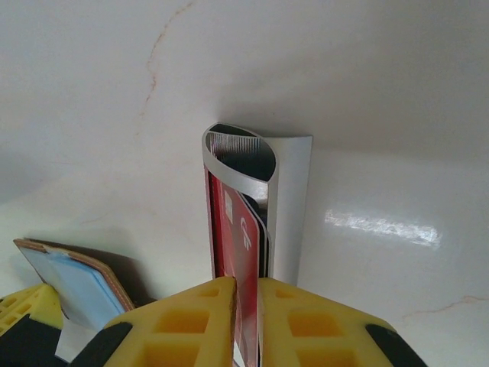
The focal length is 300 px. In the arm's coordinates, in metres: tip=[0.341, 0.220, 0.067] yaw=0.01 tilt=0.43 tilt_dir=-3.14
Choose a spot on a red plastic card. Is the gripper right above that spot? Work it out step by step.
Red plastic card: pixel (229, 229)
Going straight down, the gripper lands at: (295, 210)
Gap right in the picture ~ -0.016 m
Gap up in the picture ~ 0.006 m (measured in the arm's xy plane; from this camera angle, the point appears below the landing spot)
Picture right, in the arm's axes = (cos(yaw), sin(yaw)) = (cos(0.01), sin(0.01)) = (1.000, 0.010)
Picture up, in the arm's axes = (-sin(yaw), cos(yaw)) = (-0.010, 1.000)
Move = gap right * picture right + gap up * picture up = -0.016 * (1.000, 0.010) + 0.006 * (-0.010, 1.000) = (-0.016, 0.006) m
Goal = tip + move = (0.341, 0.220) + (-0.016, 0.006) = (0.325, 0.226) m
Distance to move = sqrt((-0.016)**2 + 0.006**2) = 0.017 m
Lined up (within 0.02 m)? 0.017 < 0.02, so yes
